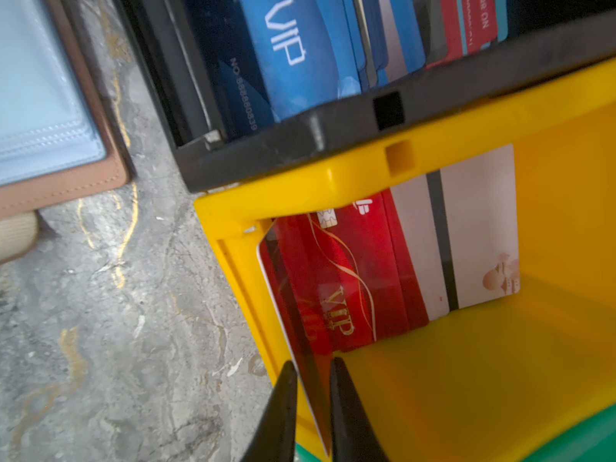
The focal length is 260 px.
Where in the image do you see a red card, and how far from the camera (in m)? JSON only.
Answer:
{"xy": [303, 360], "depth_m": 0.089}

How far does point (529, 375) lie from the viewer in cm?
11.2

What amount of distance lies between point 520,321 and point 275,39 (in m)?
0.175

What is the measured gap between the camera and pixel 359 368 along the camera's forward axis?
0.456ft

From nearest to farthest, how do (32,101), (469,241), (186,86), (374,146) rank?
(374,146) → (186,86) → (32,101) → (469,241)

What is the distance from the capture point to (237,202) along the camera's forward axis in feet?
0.259

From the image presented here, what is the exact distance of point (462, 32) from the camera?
11.3 cm

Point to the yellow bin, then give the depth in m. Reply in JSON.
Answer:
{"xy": [599, 200], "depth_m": 0.116}

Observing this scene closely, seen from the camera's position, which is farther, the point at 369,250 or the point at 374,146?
the point at 369,250

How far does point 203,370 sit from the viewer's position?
0.482 feet

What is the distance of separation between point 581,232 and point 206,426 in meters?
0.227

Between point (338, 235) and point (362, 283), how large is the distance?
29mm

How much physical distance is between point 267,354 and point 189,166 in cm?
7.9

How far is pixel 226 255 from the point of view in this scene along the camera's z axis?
10.0cm

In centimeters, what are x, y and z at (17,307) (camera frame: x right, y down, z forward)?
(-13.3, 3.3, 12.0)

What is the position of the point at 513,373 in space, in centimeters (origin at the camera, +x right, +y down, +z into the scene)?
(9.1, 5.9, 11.4)

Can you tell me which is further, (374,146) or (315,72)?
(315,72)

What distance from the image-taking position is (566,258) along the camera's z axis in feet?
0.454

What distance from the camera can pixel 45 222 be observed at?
11.6 centimetres
